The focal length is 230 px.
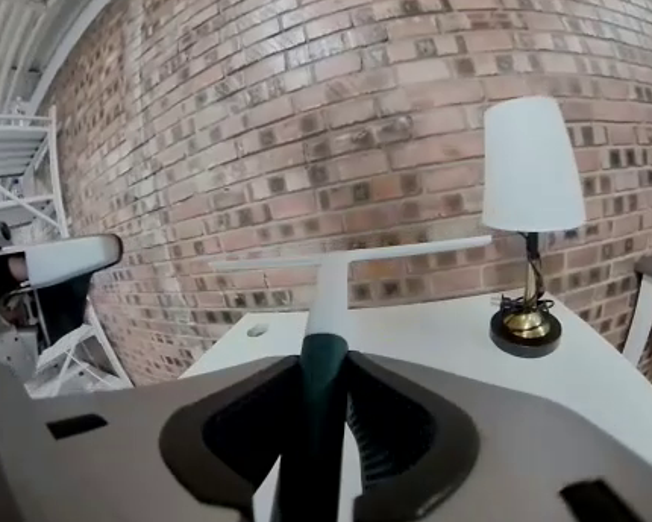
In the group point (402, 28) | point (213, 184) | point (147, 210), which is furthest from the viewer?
point (147, 210)

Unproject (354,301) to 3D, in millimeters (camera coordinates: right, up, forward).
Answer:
(71, -103, 584)

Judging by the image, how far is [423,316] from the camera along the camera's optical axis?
493 mm

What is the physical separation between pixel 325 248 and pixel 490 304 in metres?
0.409

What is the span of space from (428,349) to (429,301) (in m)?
0.168

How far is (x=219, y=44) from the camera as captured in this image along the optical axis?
44.2 cm

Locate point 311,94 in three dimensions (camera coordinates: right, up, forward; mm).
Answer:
(-34, 381, 446)

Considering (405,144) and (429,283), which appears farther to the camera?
(429,283)

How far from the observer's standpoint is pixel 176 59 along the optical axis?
1.574ft

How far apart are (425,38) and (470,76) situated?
0.439 ft

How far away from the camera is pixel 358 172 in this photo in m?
0.481

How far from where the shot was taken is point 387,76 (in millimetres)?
397

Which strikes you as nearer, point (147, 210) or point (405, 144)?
point (405, 144)

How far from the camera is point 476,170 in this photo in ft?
1.372

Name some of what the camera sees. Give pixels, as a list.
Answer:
- dark green handle (316, 427)
- blade (361, 254)

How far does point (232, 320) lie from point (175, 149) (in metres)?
0.573

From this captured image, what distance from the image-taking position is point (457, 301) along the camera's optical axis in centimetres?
50.6

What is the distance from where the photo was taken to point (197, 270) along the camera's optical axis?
690 millimetres
